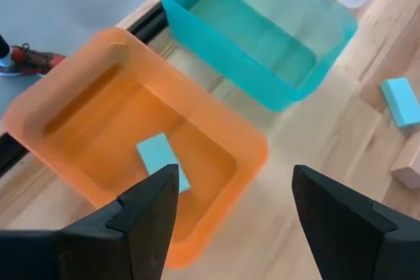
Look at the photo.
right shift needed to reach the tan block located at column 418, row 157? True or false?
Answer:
true
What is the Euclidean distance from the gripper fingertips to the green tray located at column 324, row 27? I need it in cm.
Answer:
29.0 centimetres
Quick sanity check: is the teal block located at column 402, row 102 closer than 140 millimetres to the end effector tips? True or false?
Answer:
false
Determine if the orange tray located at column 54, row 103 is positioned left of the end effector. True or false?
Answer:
true
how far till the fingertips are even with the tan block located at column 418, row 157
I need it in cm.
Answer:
16.6 centimetres
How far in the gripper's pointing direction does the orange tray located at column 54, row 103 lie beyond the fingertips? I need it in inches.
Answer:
5.8 inches
